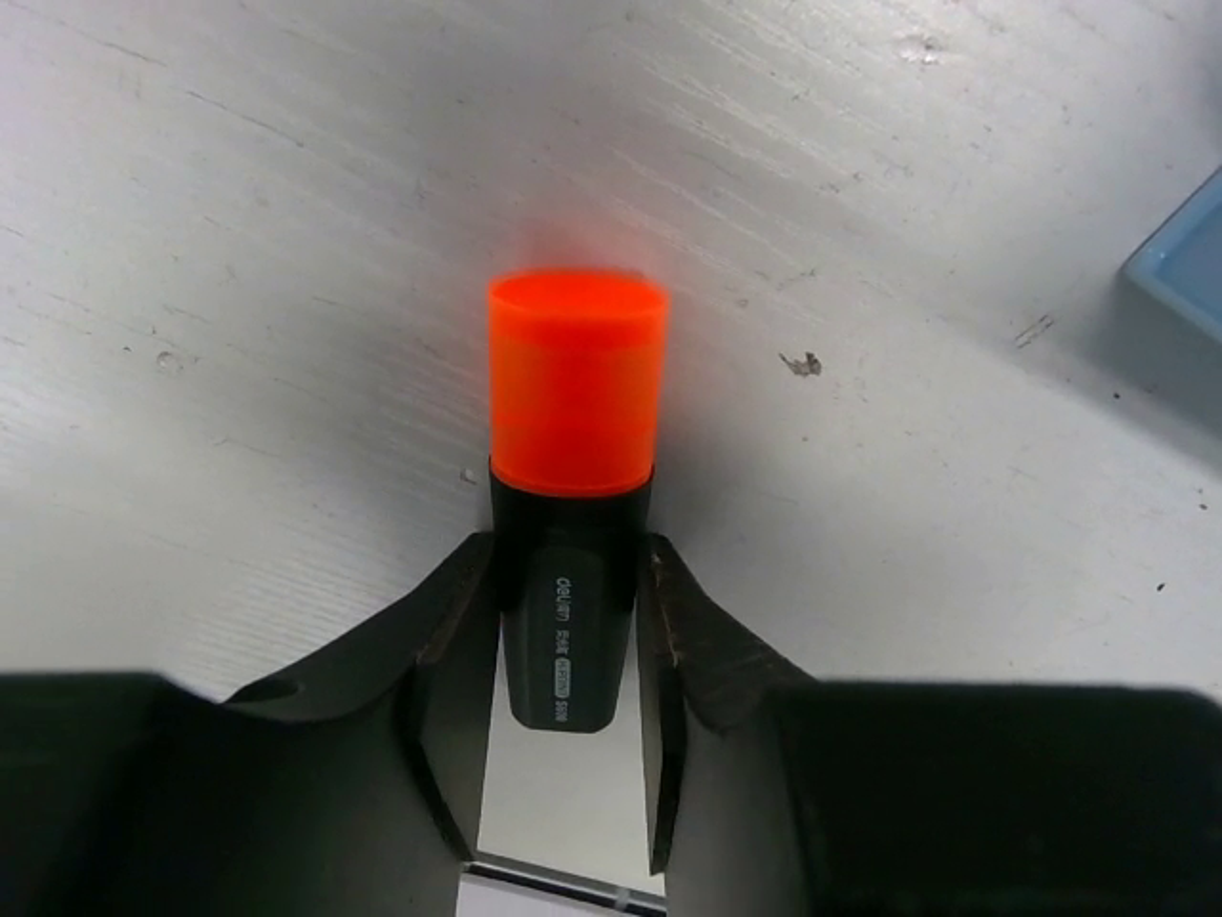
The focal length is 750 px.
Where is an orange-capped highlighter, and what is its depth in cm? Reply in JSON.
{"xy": [579, 335], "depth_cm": 10.4}
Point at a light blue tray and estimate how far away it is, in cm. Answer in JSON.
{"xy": [1177, 266], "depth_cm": 10.7}
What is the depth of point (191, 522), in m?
0.15
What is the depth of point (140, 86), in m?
0.10
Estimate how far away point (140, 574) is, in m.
0.16
